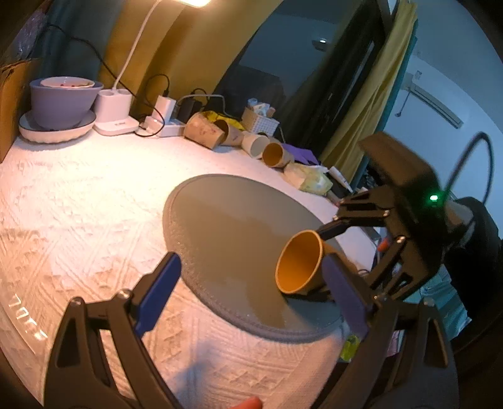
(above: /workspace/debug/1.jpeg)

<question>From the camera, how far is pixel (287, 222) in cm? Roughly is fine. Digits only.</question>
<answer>32</answer>
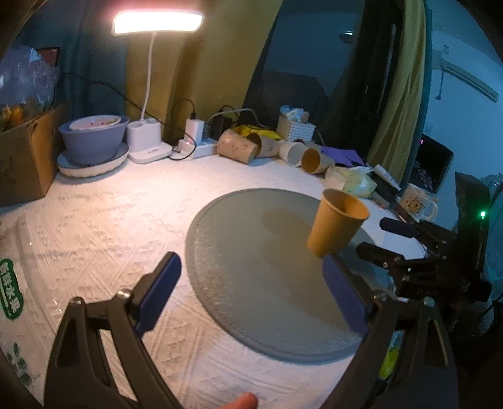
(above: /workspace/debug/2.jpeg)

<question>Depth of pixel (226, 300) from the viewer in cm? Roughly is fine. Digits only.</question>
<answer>17</answer>
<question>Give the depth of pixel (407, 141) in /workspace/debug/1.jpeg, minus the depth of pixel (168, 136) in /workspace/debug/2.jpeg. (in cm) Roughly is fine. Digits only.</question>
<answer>113</answer>
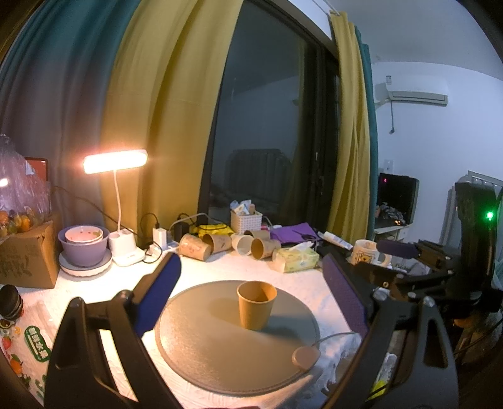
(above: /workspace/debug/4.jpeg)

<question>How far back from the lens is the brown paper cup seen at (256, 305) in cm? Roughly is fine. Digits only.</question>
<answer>28</answer>
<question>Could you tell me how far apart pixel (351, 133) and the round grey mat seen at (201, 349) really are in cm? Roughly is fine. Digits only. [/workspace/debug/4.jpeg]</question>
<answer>134</answer>
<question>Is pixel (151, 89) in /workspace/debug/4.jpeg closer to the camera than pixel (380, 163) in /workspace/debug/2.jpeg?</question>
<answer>yes</answer>
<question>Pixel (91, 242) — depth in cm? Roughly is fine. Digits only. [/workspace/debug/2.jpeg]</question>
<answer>17</answer>
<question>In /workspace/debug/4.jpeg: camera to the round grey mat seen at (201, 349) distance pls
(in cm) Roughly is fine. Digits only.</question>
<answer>24</answer>
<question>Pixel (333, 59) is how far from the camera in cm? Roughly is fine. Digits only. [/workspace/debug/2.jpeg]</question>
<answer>70</answer>
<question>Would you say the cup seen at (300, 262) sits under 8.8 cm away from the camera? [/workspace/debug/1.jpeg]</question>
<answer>no</answer>
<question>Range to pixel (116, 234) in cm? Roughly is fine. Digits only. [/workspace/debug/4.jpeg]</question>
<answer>47</answer>
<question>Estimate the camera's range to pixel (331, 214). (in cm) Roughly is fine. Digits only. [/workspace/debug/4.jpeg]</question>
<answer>121</answer>
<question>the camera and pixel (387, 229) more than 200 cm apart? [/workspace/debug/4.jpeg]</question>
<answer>no</answer>
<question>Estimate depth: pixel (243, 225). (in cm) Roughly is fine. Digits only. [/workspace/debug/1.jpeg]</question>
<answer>26</answer>
